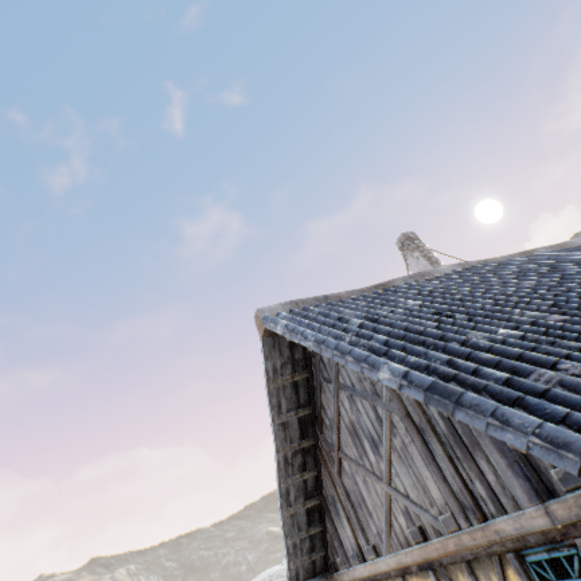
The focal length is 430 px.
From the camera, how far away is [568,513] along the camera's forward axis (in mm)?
2991

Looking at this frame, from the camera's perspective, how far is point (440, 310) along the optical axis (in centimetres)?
490

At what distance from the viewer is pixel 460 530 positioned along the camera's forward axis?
4.08 m

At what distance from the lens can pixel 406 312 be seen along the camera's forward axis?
4.87 m

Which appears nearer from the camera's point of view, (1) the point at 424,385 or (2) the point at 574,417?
(2) the point at 574,417

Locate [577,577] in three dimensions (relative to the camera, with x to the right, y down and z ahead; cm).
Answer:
(195, 194, 345)

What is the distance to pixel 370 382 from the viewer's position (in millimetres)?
4901

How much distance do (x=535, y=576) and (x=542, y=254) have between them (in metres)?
5.12

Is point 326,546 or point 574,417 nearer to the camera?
point 574,417

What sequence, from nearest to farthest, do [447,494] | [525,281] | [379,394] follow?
[447,494], [379,394], [525,281]

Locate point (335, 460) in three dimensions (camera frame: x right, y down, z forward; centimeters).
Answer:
(56, 220, 611)

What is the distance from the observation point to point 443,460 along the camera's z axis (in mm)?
4009

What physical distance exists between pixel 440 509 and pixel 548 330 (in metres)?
1.88

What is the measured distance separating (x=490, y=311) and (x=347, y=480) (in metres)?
2.93

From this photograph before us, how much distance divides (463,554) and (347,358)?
225cm

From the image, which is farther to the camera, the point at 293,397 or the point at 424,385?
the point at 293,397

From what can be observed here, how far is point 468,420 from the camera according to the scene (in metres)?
2.64

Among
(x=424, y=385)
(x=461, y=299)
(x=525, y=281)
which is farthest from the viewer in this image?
(x=525, y=281)

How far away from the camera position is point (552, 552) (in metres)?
3.59

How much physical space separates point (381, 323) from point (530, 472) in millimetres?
1774

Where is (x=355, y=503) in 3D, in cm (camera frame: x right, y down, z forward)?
(79, 263, 591)

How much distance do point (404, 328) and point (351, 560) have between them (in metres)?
3.87

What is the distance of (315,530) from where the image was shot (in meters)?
7.03
